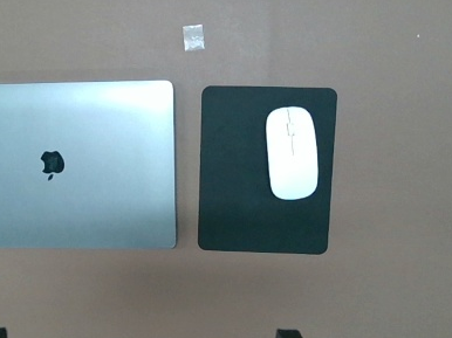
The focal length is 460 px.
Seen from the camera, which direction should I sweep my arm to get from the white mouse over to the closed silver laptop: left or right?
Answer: Left
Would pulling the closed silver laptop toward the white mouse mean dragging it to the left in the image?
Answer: No
